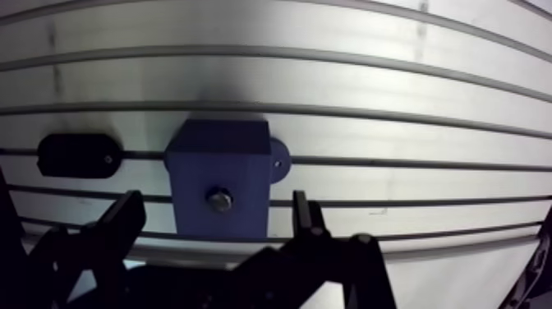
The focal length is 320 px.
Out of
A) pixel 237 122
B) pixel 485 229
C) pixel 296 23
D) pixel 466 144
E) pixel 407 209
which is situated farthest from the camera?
pixel 485 229

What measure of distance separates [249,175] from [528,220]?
44.7cm

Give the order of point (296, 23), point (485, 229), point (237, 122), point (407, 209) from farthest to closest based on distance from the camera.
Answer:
point (485, 229)
point (407, 209)
point (237, 122)
point (296, 23)

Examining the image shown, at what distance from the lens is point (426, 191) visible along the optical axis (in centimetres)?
32.5

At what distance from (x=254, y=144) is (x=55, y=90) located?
0.690ft

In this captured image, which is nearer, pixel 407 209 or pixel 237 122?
pixel 237 122

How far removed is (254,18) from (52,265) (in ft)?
0.73

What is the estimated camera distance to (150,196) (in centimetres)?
31.7

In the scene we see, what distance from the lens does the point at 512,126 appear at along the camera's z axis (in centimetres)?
29.2

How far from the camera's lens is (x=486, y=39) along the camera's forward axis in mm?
249

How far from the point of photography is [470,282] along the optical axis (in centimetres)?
39.7

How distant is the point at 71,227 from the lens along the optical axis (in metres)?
0.33

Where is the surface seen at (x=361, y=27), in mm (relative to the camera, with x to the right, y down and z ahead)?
(76, -116, 245)

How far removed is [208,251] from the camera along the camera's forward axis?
35.0 cm

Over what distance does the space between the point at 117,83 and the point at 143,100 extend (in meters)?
0.03

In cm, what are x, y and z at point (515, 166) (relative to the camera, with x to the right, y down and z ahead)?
(32.0, 0.4, 32.4)

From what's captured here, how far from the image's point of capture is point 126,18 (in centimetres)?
23.0

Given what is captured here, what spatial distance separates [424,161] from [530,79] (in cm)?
17.3

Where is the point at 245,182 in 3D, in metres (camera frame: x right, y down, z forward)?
(-0.020, 0.014, 0.227)

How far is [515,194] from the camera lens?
1.114ft

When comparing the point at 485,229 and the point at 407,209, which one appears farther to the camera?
the point at 485,229

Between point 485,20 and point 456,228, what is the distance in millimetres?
258

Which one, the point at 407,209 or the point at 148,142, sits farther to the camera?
the point at 407,209
